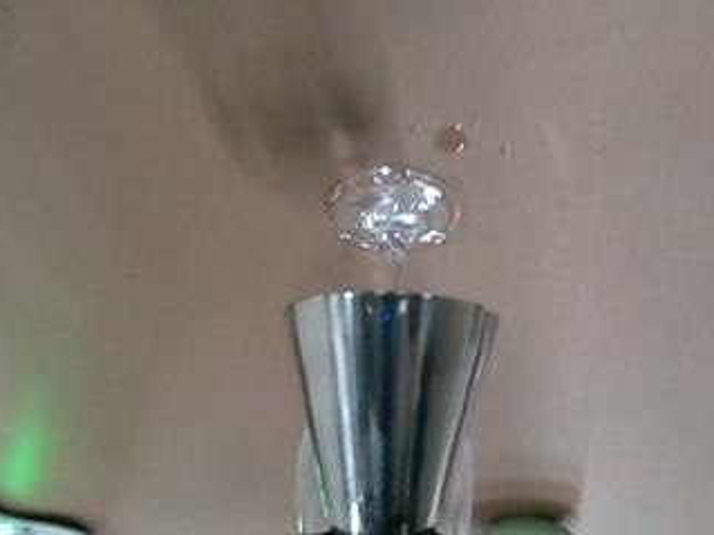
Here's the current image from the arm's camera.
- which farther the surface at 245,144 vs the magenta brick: Not visible
- depth at the surface at 115,238 (mm): 485
- steel cone-shaped jigger (x, y): 390,406
